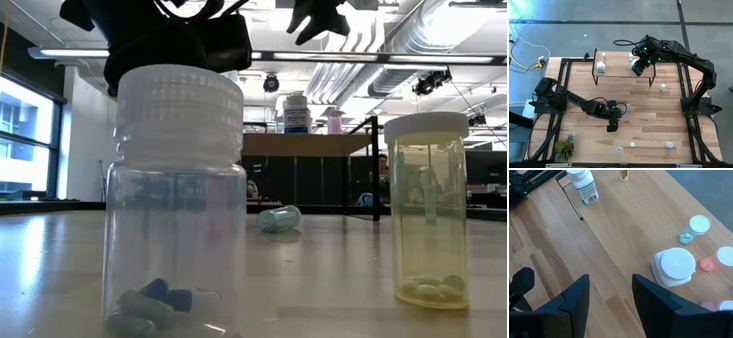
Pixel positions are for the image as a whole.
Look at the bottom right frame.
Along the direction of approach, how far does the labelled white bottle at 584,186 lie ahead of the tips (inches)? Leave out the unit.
7.7
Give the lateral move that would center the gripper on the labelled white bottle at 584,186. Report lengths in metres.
left 0.037
